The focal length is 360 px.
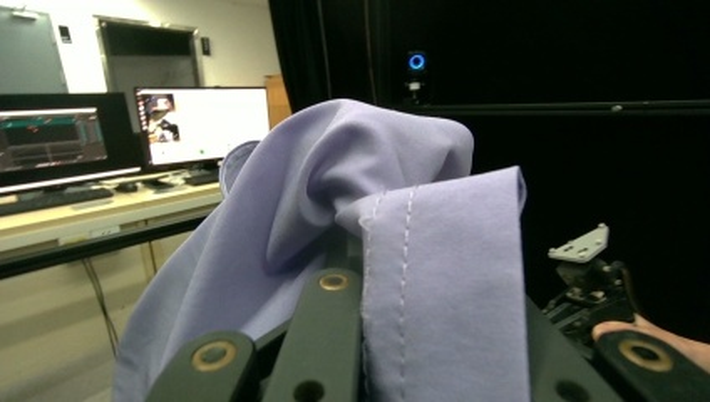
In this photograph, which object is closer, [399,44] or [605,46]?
[605,46]

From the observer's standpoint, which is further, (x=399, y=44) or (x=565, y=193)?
(x=399, y=44)

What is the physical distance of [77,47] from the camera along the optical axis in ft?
11.699

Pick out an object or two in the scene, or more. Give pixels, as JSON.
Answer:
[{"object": "shirt", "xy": [335, 218]}]

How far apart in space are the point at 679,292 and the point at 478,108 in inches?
37.84

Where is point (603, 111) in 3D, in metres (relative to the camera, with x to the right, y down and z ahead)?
(0.854, -0.309, 1.239)

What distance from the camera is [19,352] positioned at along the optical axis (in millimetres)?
1078

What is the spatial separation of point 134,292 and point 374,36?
4.612 feet

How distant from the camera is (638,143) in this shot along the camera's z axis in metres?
1.212

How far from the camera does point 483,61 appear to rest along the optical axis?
147.1 centimetres

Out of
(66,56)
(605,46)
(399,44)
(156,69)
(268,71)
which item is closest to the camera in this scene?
(605,46)

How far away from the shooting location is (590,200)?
1346mm

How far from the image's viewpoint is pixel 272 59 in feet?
17.697

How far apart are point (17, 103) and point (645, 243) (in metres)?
2.276

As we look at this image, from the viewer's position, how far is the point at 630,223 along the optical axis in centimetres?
128.1

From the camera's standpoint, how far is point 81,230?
1159 mm

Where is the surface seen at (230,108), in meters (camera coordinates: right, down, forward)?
(-0.643, -0.480, 1.866)

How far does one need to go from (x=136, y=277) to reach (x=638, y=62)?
187.1 centimetres
